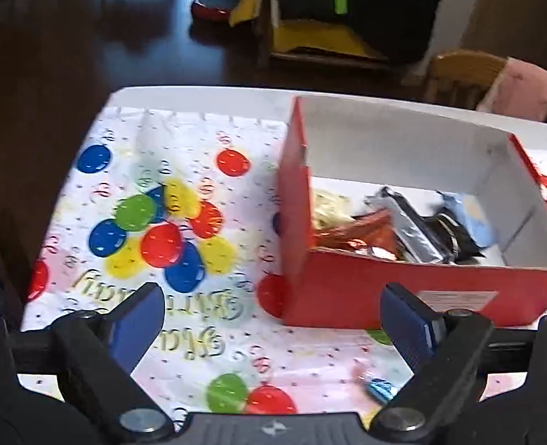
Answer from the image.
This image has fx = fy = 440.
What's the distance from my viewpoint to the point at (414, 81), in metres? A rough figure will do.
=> I'd say 2.30 metres.
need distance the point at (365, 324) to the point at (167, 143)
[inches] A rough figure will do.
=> They're about 12 inches apart.
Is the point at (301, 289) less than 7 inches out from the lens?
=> No
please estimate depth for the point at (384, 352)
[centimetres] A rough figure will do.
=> It's about 38 centimetres away.
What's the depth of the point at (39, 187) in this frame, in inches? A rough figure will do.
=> Around 55 inches.
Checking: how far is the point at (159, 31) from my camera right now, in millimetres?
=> Depth: 2345 millimetres.
